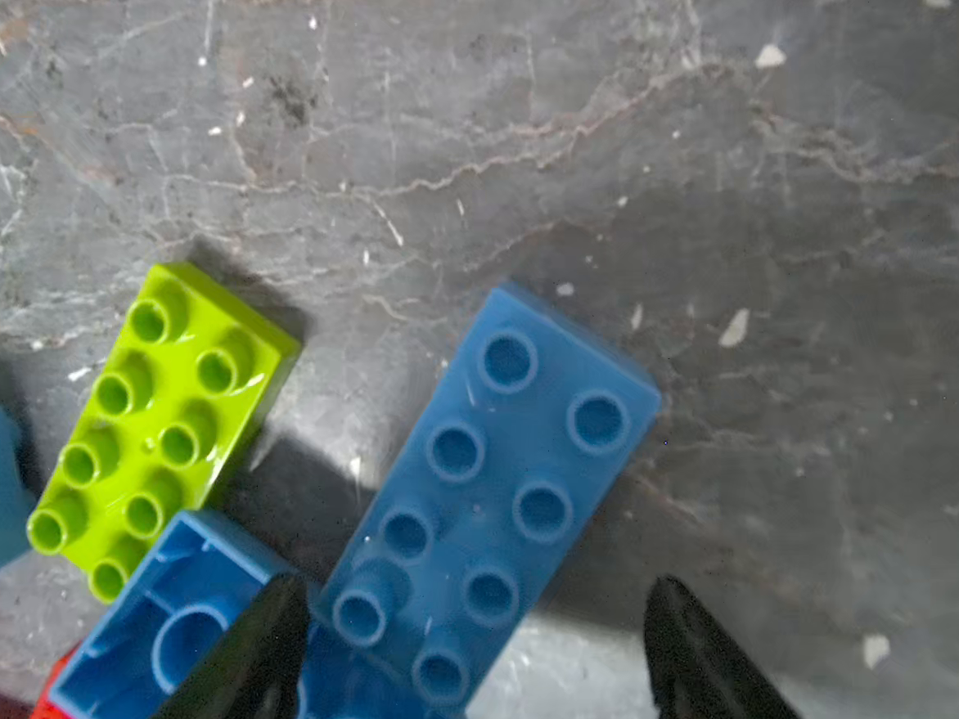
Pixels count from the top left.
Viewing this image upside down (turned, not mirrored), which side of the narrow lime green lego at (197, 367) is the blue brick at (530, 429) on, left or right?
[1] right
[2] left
[2] left
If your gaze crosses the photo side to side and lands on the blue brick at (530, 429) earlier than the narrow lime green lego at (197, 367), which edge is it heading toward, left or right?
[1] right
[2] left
[2] left
